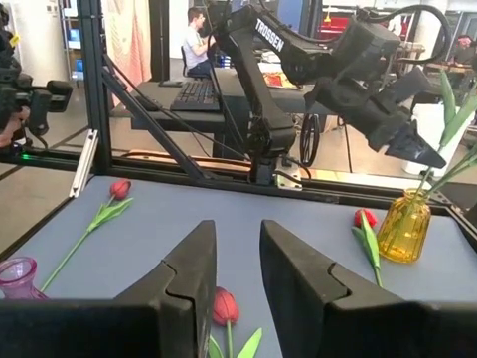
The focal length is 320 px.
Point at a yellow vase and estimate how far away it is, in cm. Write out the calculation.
Position in the image: (400, 237)
Edges: (393, 261), (415, 190)
Size in pixels = sqrt((415 - 393)**2 + (261 - 190)**2) = 74 px
Physical size ~ 11.6 cm
Depth = focal length * physical size / size in pixels = 320 * 11.6 / 74 = 50.2 cm
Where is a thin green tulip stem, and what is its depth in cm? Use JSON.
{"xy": [229, 324], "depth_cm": 37.5}
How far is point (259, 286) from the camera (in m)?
0.448
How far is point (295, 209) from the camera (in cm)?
65.3
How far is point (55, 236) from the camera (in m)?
0.527
